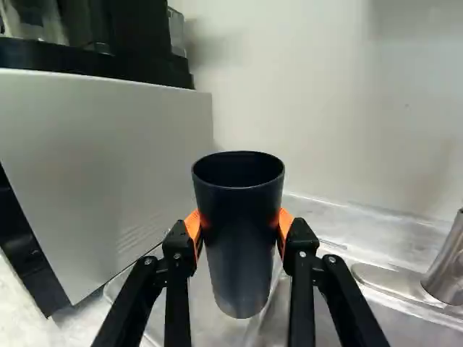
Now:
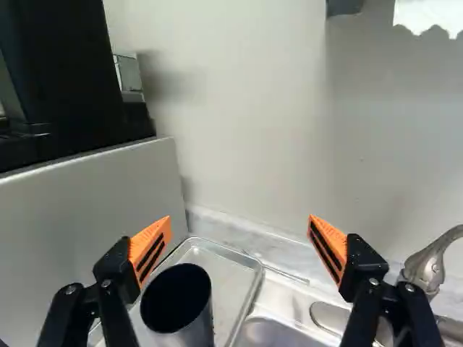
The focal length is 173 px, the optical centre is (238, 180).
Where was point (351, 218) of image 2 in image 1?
[395, 173]
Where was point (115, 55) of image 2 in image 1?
[168, 5]
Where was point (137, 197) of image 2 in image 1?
[177, 141]
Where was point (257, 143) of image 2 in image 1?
[294, 99]
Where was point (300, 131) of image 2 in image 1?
[341, 80]
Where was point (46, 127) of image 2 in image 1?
[109, 47]
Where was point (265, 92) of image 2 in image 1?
[305, 44]
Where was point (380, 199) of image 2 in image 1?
[427, 148]
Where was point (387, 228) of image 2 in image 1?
[435, 180]
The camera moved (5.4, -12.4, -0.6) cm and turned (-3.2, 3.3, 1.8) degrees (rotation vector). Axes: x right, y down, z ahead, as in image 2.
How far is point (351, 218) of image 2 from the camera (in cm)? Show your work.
In image 1: (395, 173)
Lens distortion: small
With the camera's turn undone = (395, 173) rotated by (3.2, -3.3, -1.8) degrees = (378, 159)
Disparity in y = 159 − 218 = -59 px
Pixels from centre = 159 − 180 = -21 px
Depth = (focal length × move down − pixels from centre × move ahead) ÷ disparity = (173 × (-12.4) − (-21) × (-0.6)) ÷ (-59) = (-2145.2 − 12.6) ÷ (-59) = -2157.8 ÷ (-59) = 36.6 cm
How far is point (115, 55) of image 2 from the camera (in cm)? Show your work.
In image 1: (168, 5)
Lens distortion: too large to triangulate
Depth ≈ 29.6 cm
